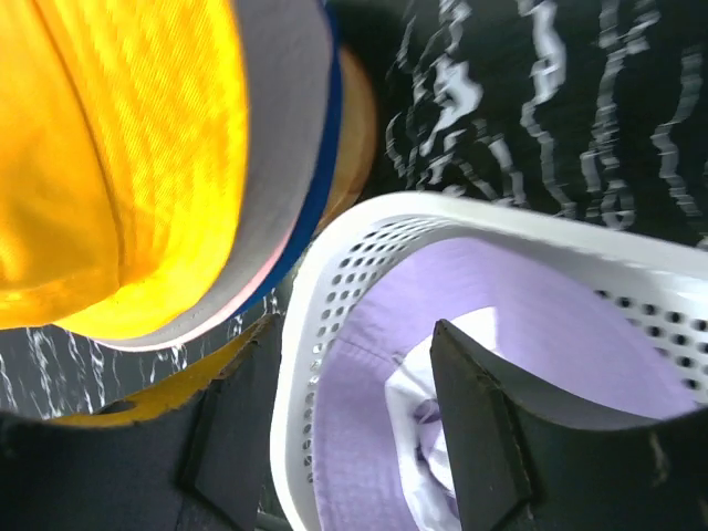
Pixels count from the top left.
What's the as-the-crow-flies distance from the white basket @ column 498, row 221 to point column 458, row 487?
roughly 110 millimeters
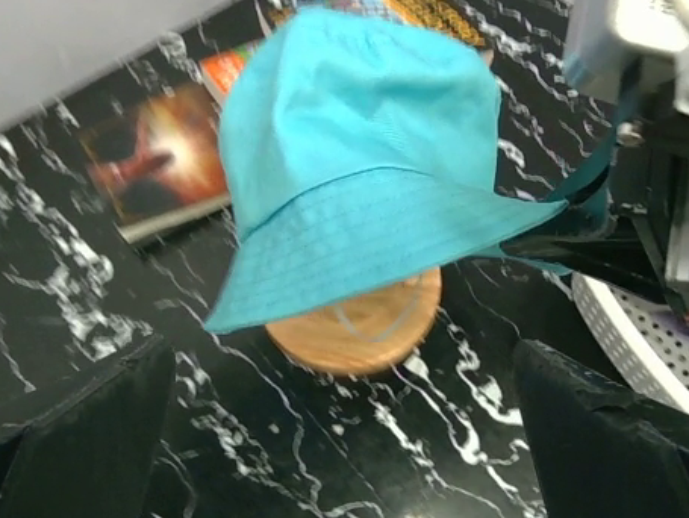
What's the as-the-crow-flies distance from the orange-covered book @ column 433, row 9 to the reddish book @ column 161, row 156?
roughly 308 millimeters
